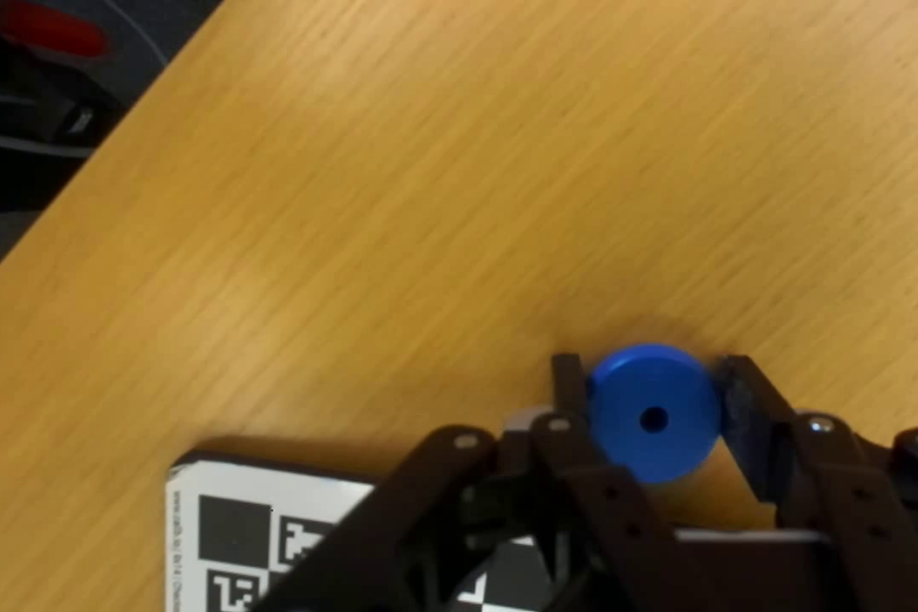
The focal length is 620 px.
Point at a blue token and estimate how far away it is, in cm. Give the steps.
Location: (653, 410)
Edges: (651, 344), (657, 482)
Size in pixels = √((657 - 651)² + (482 - 344)²) = 138 px
True size ≈ 3.8 cm
Depth = focal length · true size / size in pixels = 620 · 3.8 / 138 = 17.1 cm
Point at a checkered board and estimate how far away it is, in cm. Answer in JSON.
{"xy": [252, 511], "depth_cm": 17.0}
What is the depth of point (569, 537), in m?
0.100
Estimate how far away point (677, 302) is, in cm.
16.7
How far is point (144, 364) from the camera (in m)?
0.168
